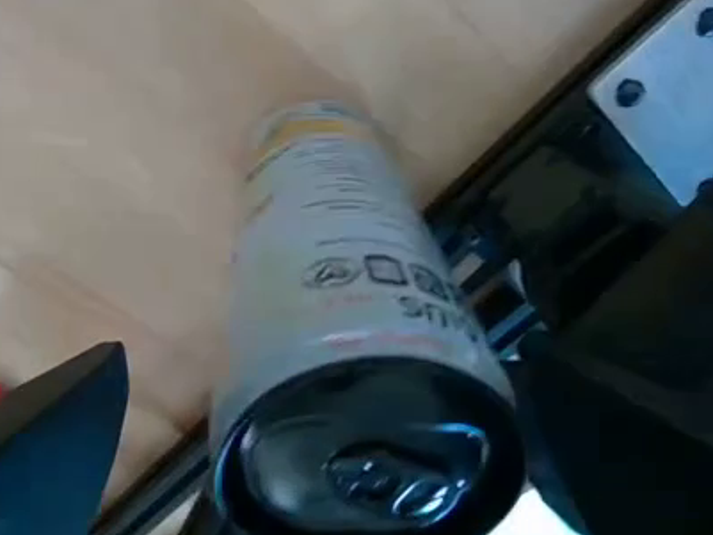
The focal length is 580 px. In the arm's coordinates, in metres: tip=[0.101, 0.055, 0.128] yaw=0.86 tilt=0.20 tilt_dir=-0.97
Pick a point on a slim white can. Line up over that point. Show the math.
Slim white can: at (361, 377)
Going straight down, the gripper lands at: (343, 371)
Error right in the picture: about 0.003 m
Error up in the picture: about 0.010 m
Picture right, in the arm's axes = (cos(yaw), sin(yaw)) = (cos(0.86), sin(0.86)) = (0.652, 0.758)
Picture up, in the arm's axes = (-sin(yaw), cos(yaw)) = (-0.758, 0.652)
Move = error right * picture right + error up * picture up = 0.003 * (0.652, 0.758) + 0.010 * (-0.758, 0.652) = (-0.006, 0.009) m
Goal = tip + move = (0.101, 0.055) + (-0.006, 0.009) = (0.095, 0.064) m
Distance to move = sqrt((-0.006)^2 + 0.009^2) = 0.011 m
Lined up before moving (within 0.02 m)? 0.011 < 0.02, so yes
